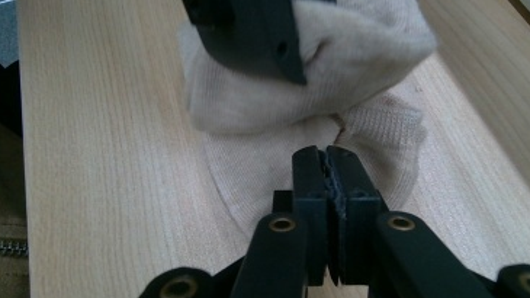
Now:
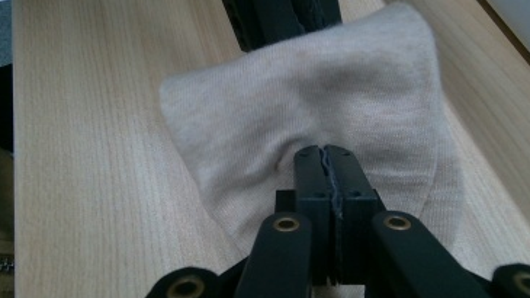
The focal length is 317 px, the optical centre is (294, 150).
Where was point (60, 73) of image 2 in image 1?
[63, 51]
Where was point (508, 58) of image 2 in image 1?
[506, 17]
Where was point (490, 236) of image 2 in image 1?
[483, 191]
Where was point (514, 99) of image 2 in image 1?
[511, 58]
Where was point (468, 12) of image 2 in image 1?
out of view
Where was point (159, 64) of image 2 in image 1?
[156, 39]
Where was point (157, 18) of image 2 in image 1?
out of view
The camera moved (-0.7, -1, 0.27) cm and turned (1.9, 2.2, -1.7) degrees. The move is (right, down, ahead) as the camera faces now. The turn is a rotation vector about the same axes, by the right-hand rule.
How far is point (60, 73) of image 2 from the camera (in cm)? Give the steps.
In image 1: (63, 51)
Lens distortion: small
Corrected for the turn = (63, 51) rotated by (-1.9, -2.2, 1.7) degrees = (49, 53)
Parallax in y = 53 − 73 = -20 px
Pixels from centre = 53 − 150 = -97 px
Depth = (focal length × move down − pixels from centre × move ahead) ÷ parallax = (317 × (-1) − (-97) × 0.27) ÷ (-20) = (-317 − (-26.19)) ÷ (-20) = -290.81 ÷ (-20) = 14.5 cm
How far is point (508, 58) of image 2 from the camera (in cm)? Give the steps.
In image 1: (506, 17)
Lens distortion: small
Corrected for the turn = (506, 17) rotated by (-1.9, -2.2, 1.7) degrees = (490, 38)
Parallax in y = 38 − 58 = -20 px
Pixels from centre = 38 − 150 = -112 px
Depth = (focal length × move down − pixels from centre × move ahead) ÷ parallax = (317 × (-1) − (-112) × 0.27) ÷ (-20) = (-317 − (-30.24)) ÷ (-20) = -286.76 ÷ (-20) = 14.3 cm
